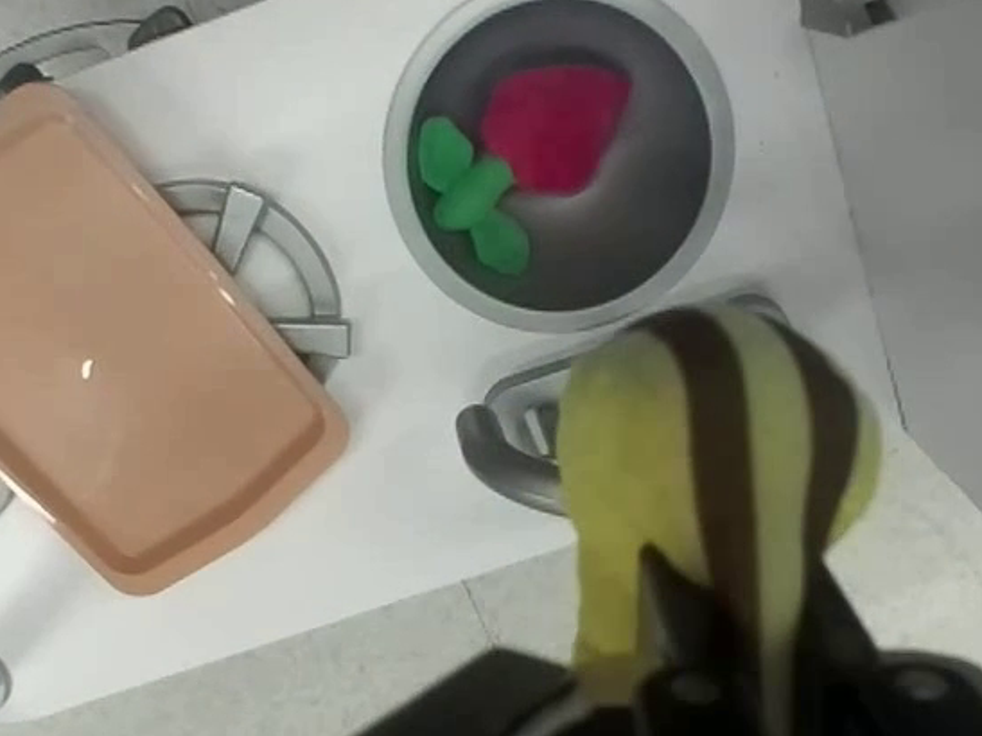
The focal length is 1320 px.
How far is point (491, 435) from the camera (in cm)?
55.1
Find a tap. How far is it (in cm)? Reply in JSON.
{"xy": [512, 474], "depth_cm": 51.8}
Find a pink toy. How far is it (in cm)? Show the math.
Pixel: (559, 122)
Opposite edges: (526, 190), (571, 64)
Span in pixels = sqrt((571 - 526)**2 + (190 - 64)**2) = 134 px
Real span ~ 6.3 cm
Depth = focal length * real span / span in pixels = 1320 * 6.3 / 134 = 62.1 cm
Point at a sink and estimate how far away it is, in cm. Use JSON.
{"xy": [648, 232], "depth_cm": 64.5}
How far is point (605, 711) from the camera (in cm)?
13.3
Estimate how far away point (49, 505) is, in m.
0.65
